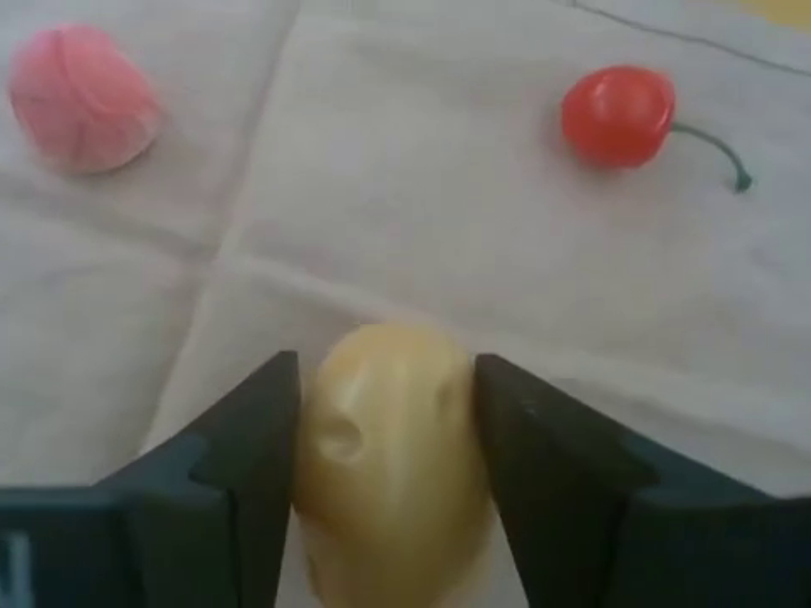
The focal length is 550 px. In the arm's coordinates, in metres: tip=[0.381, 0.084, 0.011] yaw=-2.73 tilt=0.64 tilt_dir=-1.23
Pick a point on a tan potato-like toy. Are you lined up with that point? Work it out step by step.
Tan potato-like toy: pixel (387, 443)
Where the gripper would land, going straight down: (384, 393)
Gap right in the image ≈ -0.002 m
Gap up in the image ≈ -0.010 m
Image right, in the arm's axes = (cos(yaw), sin(yaw)) = (cos(-2.73), sin(-2.73)) = (-0.916, -0.400)
Image up, in the arm's axes = (-sin(yaw), cos(yaw)) = (0.400, -0.916)
Move = gap right · image right + gap up · image up = -0.002 · (-0.916, -0.400) + (-0.010) · (0.400, -0.916) = (-0.002, 0.010) m
New position = tip + move = (0.381, 0.084) + (-0.002, 0.010) = (0.379, 0.094) m
Distance to move = √((-0.002)² + 0.010²) = 0.010 m
Lined up (within 0.02 m)? 0.010 < 0.02, so yes
